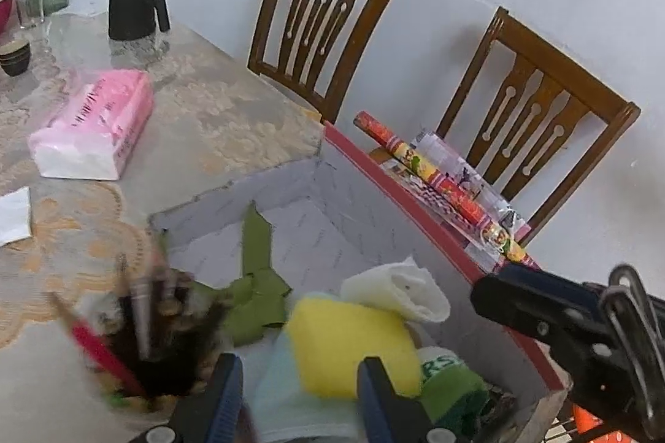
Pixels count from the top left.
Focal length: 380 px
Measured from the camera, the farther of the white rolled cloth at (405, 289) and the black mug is the black mug.
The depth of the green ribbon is 11.2 inches.
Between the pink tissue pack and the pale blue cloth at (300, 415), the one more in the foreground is the pale blue cloth.
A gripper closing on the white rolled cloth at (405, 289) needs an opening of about 1.3 inches.
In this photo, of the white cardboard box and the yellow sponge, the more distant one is the white cardboard box.
